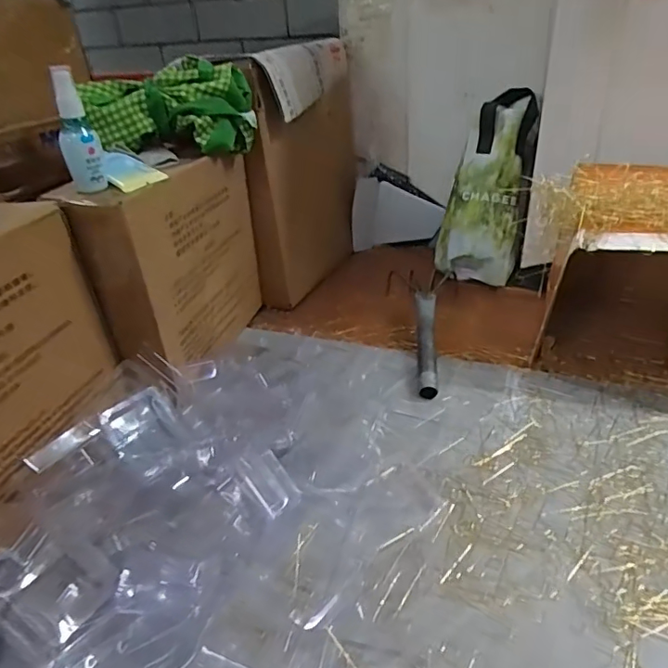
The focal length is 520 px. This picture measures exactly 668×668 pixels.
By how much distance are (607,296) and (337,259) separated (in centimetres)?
48.3

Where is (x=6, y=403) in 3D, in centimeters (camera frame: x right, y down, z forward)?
(-32.1, 6.8, 50.6)

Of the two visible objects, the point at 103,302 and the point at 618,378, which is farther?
the point at 618,378

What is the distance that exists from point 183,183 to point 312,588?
0.47 meters

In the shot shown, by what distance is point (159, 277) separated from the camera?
1.938ft

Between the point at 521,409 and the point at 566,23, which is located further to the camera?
the point at 566,23

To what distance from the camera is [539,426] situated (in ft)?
1.98

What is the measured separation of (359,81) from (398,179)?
0.20 m

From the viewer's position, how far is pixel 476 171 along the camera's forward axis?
2.838ft

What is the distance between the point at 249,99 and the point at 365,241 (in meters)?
0.47

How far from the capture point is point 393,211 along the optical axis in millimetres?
1053

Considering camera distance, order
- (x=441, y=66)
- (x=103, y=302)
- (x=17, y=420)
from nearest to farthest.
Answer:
(x=17, y=420) < (x=103, y=302) < (x=441, y=66)

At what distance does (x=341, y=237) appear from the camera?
3.382ft

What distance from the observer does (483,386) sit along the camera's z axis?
0.67 metres

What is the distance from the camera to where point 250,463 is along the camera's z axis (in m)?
0.49

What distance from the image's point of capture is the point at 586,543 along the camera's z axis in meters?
0.47

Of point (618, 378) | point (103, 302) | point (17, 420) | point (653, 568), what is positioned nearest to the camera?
point (653, 568)

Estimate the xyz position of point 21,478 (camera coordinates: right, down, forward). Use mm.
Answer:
(-313, 145, 520)

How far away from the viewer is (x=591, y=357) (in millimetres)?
721

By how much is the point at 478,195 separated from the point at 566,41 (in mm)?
243

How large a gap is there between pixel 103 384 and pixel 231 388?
15.9 centimetres

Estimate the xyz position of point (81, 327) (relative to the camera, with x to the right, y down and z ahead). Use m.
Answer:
(-0.283, -0.007, 0.580)

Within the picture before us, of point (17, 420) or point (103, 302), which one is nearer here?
point (17, 420)
